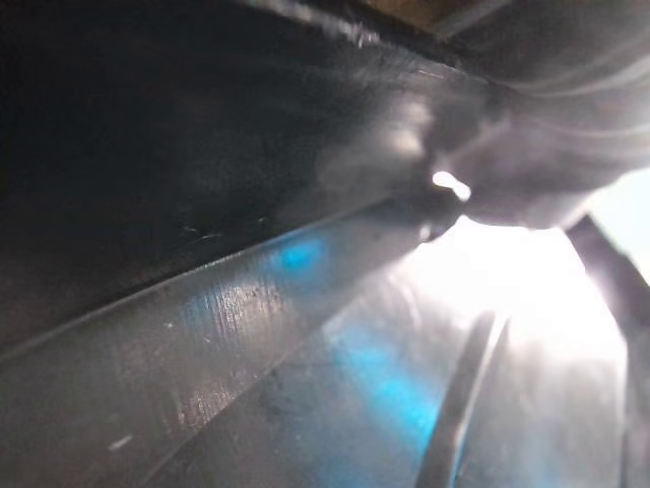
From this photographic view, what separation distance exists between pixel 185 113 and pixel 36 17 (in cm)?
2.4

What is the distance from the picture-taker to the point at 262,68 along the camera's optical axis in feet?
0.20

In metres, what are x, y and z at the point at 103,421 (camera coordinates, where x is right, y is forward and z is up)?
(-0.057, 0.076, -0.042)

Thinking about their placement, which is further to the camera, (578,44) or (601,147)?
(601,147)

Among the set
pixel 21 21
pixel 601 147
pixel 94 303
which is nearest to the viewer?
pixel 21 21

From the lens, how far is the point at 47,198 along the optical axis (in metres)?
0.06

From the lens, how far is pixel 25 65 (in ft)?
0.14

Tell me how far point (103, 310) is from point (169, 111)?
0.06 m

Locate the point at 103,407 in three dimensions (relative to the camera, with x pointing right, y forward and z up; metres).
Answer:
(-0.058, 0.077, -0.039)

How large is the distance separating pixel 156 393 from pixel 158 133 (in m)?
0.07

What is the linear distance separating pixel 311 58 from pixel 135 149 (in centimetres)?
3.9

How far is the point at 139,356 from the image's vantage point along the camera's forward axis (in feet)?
0.28

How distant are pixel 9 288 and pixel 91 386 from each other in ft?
0.10

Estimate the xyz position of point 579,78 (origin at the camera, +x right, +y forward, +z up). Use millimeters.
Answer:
(75, 95, 53)

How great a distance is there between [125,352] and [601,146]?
175 mm

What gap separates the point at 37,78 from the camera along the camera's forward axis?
0.04 metres

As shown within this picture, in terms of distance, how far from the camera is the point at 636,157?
11.7cm

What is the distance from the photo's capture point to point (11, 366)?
0.07 m

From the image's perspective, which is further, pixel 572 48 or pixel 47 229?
pixel 572 48

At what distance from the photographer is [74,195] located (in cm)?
6.0

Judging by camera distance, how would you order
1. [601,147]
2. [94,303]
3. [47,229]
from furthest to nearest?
[601,147], [94,303], [47,229]

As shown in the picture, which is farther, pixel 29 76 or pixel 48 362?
pixel 48 362

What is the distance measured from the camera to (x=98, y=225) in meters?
0.07
